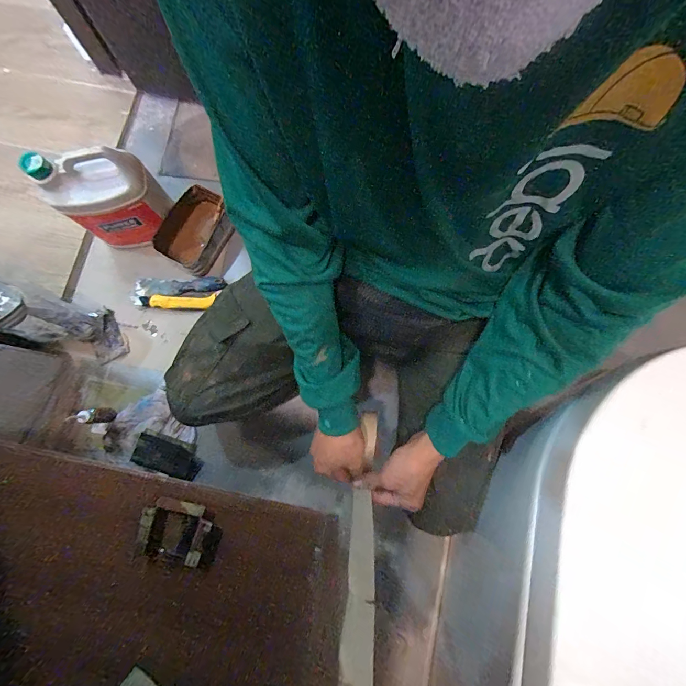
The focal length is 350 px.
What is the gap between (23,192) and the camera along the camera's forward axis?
3.133 ft

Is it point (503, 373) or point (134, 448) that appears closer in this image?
point (503, 373)

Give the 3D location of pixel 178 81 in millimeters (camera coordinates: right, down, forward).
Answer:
(-430, -682, 919)

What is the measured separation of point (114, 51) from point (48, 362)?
2.492 feet

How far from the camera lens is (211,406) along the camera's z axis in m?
0.58

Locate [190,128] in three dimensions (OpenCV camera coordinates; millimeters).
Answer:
(-391, -550, 902)

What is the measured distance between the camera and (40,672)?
52.5cm

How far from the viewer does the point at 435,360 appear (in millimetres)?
526

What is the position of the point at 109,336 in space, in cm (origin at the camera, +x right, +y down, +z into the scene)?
(-53.9, -1.5, 81.4)

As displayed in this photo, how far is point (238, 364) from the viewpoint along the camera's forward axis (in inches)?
21.48

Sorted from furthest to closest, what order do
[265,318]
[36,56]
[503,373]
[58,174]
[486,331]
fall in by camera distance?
[36,56] → [58,174] → [265,318] → [486,331] → [503,373]

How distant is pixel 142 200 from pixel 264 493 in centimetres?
64.5

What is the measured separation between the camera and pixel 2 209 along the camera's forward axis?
0.93 metres

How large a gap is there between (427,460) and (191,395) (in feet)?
1.22

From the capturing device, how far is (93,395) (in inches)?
31.27

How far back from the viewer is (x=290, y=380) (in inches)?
22.90

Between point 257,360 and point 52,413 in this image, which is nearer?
point 257,360

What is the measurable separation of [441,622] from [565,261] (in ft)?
2.40

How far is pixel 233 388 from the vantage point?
1.867 ft

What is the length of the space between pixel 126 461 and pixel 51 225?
60.3cm

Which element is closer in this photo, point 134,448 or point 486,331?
point 486,331

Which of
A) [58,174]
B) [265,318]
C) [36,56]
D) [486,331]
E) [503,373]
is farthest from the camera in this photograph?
[36,56]

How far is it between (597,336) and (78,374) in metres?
0.95
